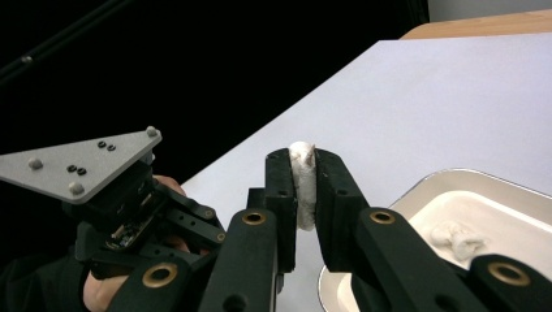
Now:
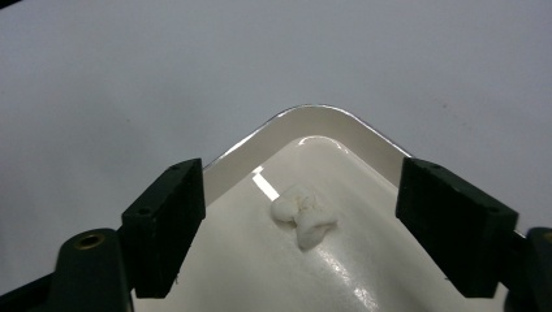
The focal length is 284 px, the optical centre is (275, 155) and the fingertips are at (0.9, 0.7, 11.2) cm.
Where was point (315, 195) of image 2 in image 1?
[463, 227]
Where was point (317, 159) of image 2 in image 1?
[460, 205]
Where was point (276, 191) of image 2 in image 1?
[431, 228]
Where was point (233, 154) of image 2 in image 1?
[397, 206]
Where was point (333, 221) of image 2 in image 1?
[480, 240]
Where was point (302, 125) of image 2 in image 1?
[444, 184]
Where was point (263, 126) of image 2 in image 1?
[414, 187]
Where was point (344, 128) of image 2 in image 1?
[477, 182]
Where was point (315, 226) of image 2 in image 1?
[466, 242]
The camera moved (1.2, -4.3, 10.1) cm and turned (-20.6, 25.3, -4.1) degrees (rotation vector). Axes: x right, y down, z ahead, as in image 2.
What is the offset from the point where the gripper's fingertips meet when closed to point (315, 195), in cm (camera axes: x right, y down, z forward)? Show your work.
Match in image 1: (463, 227)
Lens distortion: small
With the camera's turn undone = (463, 227) rotated by (20.6, -25.3, 4.1) degrees = (312, 126)
Shift in y = 126 - 195 = -69 px
Pixels from centre = 126 - 155 = -29 px
Depth = (focal length · move down - pixels from centre · move ahead) / shift = (284 · (-4.3) - (-29) · 10.1) / (-69) = (-1221.2 - (-292.9)) / (-69) = -928.3 / (-69) = 13.5 cm
Right of the camera = (x - centre x) · depth / focal length = (315 - 275) · 13.5 / 284 = 1.9 cm
Down from the camera = (y - centre y) · depth / focal length = (195 - 155) · 13.5 / 284 = 1.9 cm
From the fingertips = (right, down, depth) - fingertips = (1.9, 1.9, 13.5) - (0.9, 0.7, 11.2) = (1.0, 1.2, 2.3) cm
Would closing now pinch that exact spot? no
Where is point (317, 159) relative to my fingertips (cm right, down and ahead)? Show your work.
Match in image 1: (460, 205)
Lens distortion: small
With the camera's turn undone = (460, 205) rotated by (20.6, -25.3, 4.1) degrees = (313, 108)
Shift in y = 108 - 159 = -51 px
Pixels from centre = 108 - 155 = -47 px
Depth = (focal length · move down - pixels from centre · move ahead) / shift = (284 · (-4.3) - (-47) · 10.1) / (-51) = (-1221.2 - (-474.7)) / (-51) = -746.5 / (-51) = 14.6 cm
Right of the camera = (x - centre x) · depth / focal length = (317 - 275) · 14.6 / 284 = 2.2 cm
Down from the camera = (y - centre y) · depth / focal length = (159 - 155) · 14.6 / 284 = 0.2 cm
From the fingertips = (right, down, depth) - fingertips = (2.2, 0.2, 14.6) - (0.9, 0.7, 11.2) = (1.3, -0.5, 3.4) cm
Would closing now pinch that exact spot? no
